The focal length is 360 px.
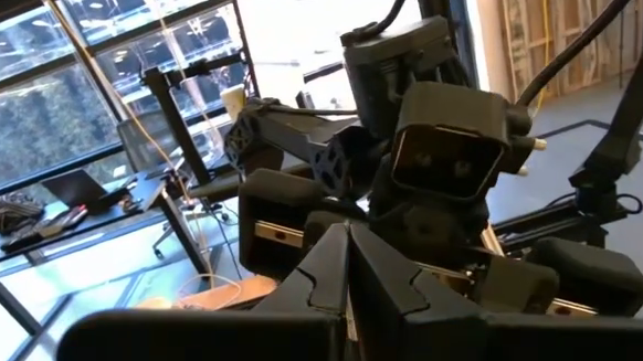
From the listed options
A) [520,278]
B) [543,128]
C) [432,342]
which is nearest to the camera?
[432,342]

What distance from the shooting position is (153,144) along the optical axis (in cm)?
301.2

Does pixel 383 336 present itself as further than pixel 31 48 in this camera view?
No

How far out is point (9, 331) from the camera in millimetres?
2650

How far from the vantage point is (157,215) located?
11.327ft

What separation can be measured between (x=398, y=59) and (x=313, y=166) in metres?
0.136

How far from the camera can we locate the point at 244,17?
897 mm

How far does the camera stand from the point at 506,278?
15.5cm

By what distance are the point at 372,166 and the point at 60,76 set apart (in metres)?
3.724

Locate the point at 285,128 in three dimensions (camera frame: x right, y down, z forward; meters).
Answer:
(-0.039, -0.056, 0.384)

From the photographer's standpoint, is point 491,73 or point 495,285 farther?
point 491,73

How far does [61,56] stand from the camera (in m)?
2.987

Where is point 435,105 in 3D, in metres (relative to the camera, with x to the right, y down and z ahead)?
(0.052, -0.034, 0.164)

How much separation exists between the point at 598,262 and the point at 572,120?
3.278 meters

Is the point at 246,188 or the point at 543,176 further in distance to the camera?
the point at 543,176

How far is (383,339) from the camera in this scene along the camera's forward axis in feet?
0.228

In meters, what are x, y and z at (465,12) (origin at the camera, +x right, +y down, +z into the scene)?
(1.212, -1.417, 3.015)

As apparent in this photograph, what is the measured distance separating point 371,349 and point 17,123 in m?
4.179

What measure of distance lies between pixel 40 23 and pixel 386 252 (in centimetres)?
390.2

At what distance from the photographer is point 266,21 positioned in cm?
104.4

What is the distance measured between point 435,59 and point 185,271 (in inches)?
109.25

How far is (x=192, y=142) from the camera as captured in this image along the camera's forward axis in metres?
1.164

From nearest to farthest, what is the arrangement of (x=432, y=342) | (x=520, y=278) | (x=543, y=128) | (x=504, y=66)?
(x=432, y=342)
(x=520, y=278)
(x=543, y=128)
(x=504, y=66)
